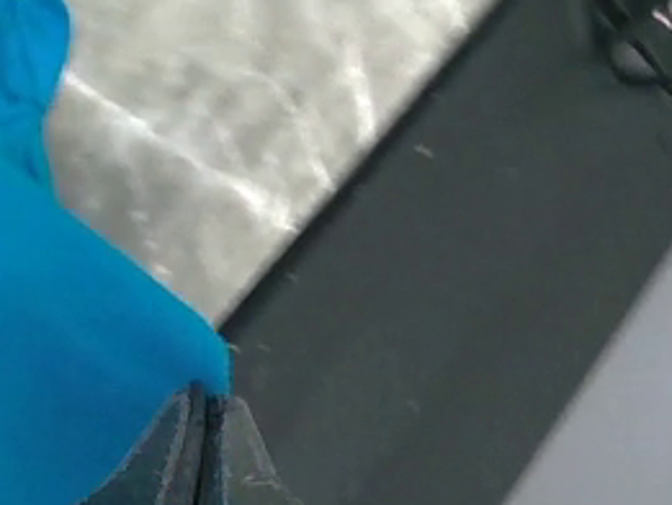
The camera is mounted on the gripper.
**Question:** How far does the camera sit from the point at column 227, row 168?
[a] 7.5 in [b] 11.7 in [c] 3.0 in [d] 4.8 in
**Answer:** b

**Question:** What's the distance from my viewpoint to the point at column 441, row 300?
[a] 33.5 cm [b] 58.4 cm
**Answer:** a

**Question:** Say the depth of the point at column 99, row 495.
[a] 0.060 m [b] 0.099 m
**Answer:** b

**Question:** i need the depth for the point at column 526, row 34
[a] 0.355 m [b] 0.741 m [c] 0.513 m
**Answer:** a

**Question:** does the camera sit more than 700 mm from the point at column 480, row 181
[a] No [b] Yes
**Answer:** a

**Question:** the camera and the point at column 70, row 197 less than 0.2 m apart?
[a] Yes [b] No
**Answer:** b

